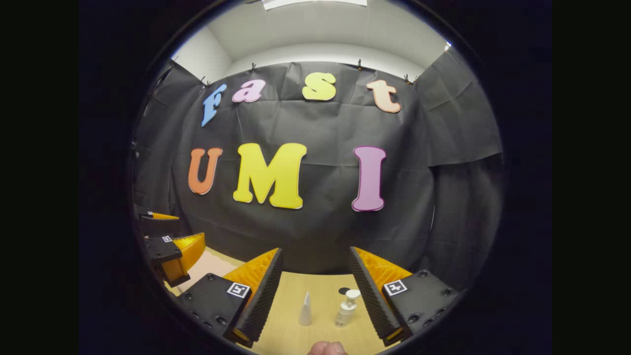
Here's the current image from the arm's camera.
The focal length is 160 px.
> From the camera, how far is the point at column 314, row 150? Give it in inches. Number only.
28.8
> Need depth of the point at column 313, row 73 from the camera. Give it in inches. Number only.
29.4
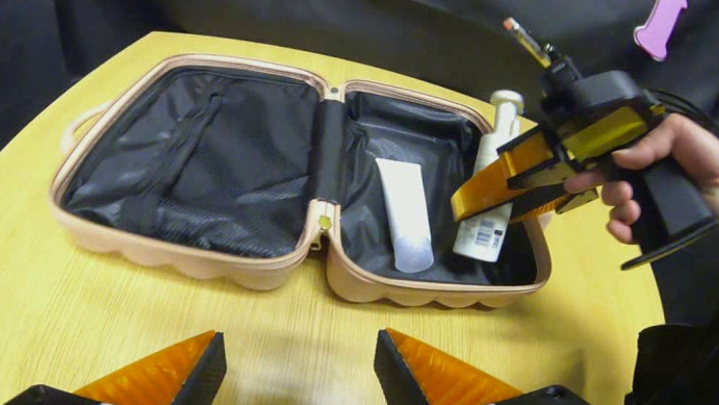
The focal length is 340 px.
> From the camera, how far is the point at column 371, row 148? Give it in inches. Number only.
16.5
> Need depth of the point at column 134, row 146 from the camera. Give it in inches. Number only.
10.5
